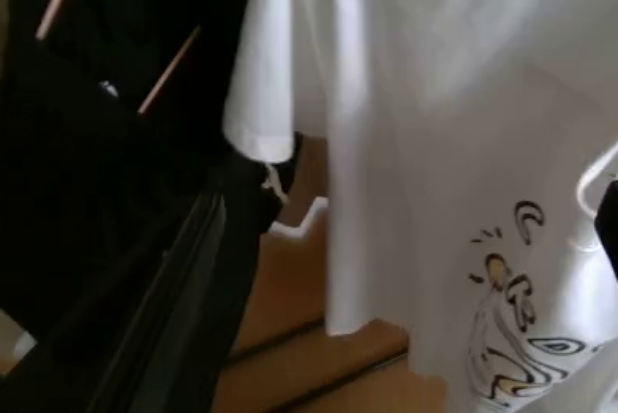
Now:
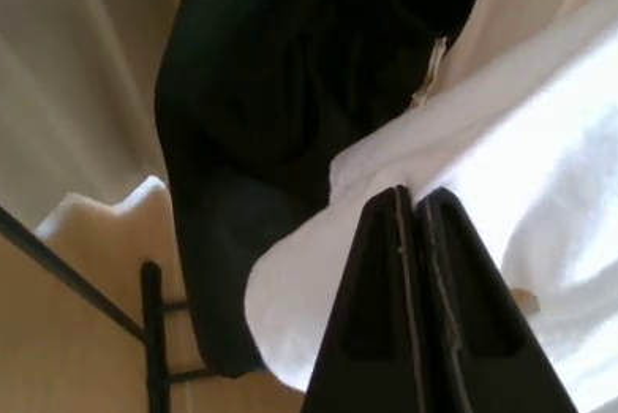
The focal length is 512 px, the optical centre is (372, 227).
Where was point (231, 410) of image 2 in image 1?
out of view
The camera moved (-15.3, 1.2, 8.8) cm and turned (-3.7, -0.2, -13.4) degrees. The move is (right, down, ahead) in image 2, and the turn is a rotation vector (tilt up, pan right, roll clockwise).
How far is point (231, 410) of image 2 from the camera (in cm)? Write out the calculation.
In image 1: out of view, so can't triangulate
Estimated depth ≈ 110.0 cm
